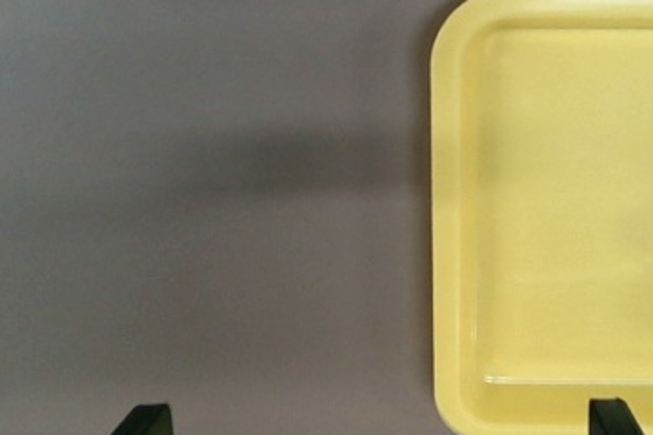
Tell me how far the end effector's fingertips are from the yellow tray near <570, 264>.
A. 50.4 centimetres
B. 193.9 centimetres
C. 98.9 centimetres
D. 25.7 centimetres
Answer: D
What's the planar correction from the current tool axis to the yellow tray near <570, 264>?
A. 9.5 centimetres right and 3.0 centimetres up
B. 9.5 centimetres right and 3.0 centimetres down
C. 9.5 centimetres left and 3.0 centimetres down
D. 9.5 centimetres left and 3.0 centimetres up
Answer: B
